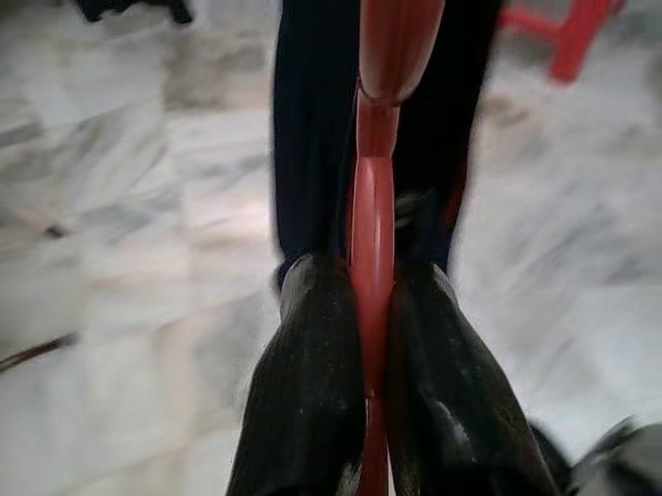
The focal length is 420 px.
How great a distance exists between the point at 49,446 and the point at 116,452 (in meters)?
0.138

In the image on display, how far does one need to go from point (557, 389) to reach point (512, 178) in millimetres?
439

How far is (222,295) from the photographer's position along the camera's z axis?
86.1 cm

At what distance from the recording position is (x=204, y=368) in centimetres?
81.7

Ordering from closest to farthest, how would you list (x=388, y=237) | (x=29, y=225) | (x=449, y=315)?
1. (x=449, y=315)
2. (x=388, y=237)
3. (x=29, y=225)

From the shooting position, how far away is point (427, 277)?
0.258 ft

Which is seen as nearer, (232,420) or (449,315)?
(449,315)

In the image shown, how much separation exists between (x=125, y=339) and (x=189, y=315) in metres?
0.139

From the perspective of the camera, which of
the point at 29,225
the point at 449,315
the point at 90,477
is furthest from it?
the point at 29,225

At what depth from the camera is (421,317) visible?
68mm

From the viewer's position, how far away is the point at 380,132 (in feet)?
0.309

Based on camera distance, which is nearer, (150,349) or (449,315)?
(449,315)

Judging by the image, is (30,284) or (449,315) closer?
(449,315)

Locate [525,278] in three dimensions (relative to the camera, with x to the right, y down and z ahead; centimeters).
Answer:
(38.1, 6.2, 83.3)

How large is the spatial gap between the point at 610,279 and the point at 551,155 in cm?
29.7

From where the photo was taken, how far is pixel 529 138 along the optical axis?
37.14 inches

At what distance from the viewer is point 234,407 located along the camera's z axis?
2.594 ft

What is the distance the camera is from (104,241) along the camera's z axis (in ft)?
3.056

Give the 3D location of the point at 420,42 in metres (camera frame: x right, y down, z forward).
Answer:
(0.015, -0.038, 0.076)

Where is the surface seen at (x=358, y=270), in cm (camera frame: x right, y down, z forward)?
(0.5, 0.5, 8.5)

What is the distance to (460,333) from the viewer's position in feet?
0.215

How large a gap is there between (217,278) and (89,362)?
305 mm

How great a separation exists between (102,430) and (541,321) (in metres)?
0.872
